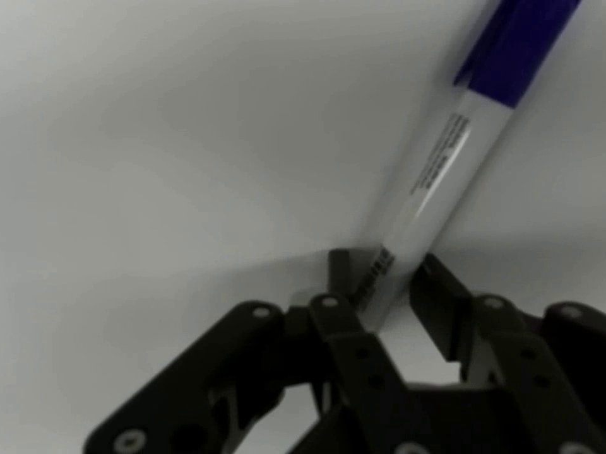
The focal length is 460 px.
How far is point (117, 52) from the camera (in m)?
0.139
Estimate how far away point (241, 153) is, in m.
0.152
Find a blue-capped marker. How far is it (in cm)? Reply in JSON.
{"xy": [528, 23], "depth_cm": 12.3}
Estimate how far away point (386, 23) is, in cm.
13.6
